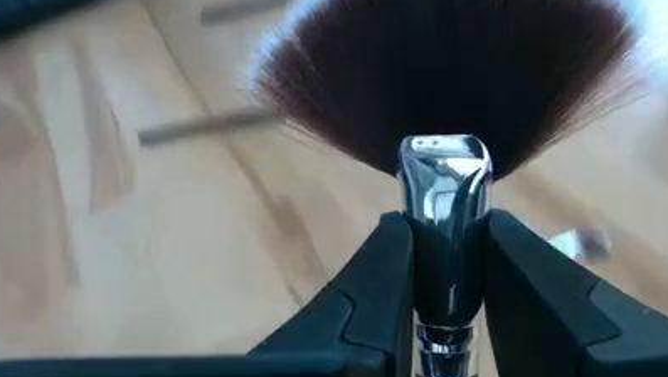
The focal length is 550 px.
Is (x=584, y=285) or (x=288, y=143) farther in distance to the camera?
(x=288, y=143)

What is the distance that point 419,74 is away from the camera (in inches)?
4.16

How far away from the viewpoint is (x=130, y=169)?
0.353 metres

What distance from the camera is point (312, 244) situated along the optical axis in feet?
0.910

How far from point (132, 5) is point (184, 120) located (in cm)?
20.1

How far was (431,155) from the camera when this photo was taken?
96mm

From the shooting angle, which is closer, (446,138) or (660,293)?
(446,138)

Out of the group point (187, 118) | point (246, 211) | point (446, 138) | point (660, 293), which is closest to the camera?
point (446, 138)

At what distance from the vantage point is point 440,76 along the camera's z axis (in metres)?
0.105

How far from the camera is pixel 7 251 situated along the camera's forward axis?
1.086 feet

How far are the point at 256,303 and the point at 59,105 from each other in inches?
10.08

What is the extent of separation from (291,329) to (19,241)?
318mm

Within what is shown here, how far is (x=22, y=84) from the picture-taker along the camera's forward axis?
1.499ft

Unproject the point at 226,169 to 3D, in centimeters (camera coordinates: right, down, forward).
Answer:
(-6.2, -1.2, 33.1)

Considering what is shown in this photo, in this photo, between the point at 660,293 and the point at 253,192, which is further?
the point at 253,192

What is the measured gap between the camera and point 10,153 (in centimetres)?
39.6

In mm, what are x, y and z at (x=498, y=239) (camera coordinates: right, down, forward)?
(27, 8, 89)

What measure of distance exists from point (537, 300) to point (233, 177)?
0.268 m

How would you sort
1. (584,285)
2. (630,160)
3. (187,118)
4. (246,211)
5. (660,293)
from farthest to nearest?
(187,118), (246,211), (630,160), (660,293), (584,285)

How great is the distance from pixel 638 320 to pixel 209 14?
457 mm

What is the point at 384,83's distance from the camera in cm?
10.7

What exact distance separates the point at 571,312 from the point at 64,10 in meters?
0.568

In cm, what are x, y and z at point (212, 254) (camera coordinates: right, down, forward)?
(-6.0, 3.3, 29.0)
